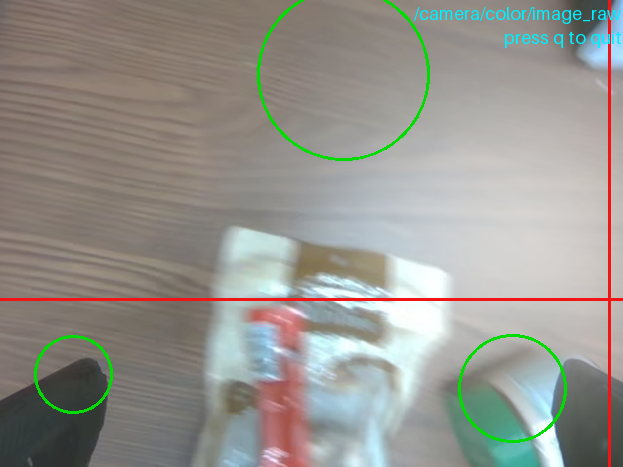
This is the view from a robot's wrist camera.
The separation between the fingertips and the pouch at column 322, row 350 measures 170 millimetres.
